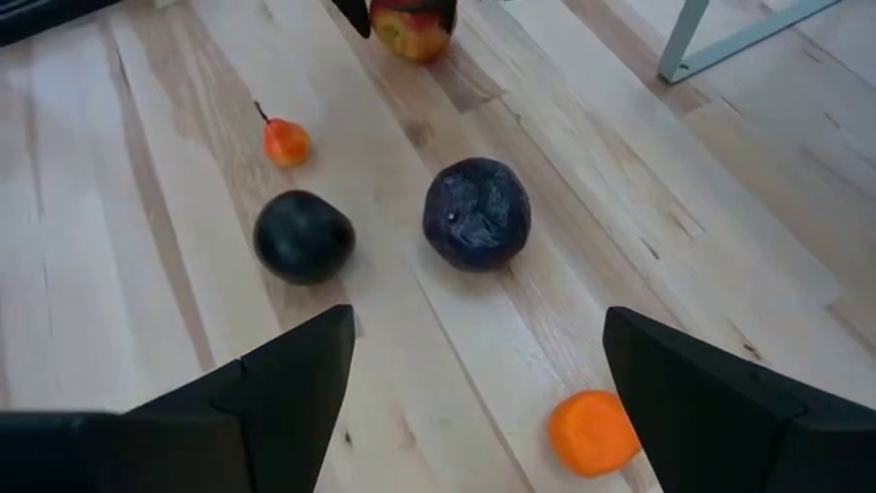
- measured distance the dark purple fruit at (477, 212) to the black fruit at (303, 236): 9.6 cm
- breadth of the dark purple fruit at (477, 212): 6.0 cm
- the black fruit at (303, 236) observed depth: 24.6 cm
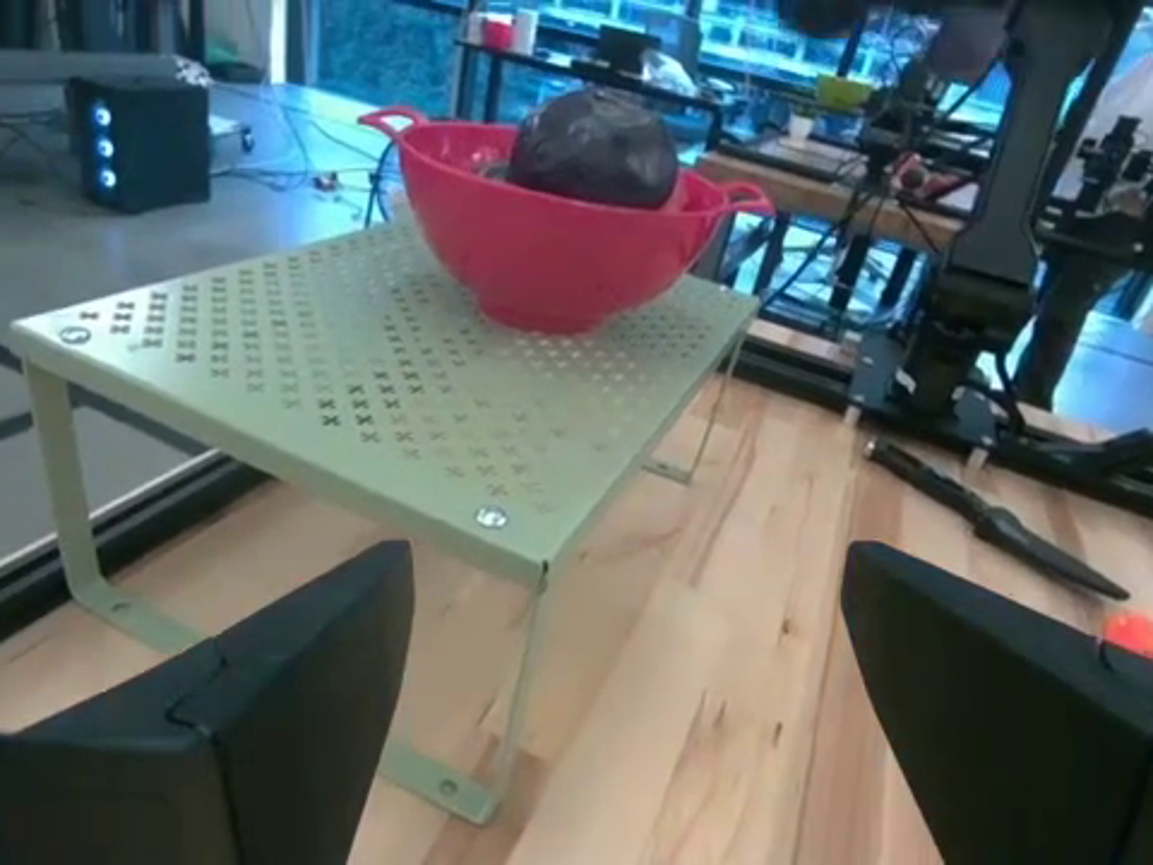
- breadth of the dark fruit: 6.5 cm
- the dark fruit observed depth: 28.4 cm
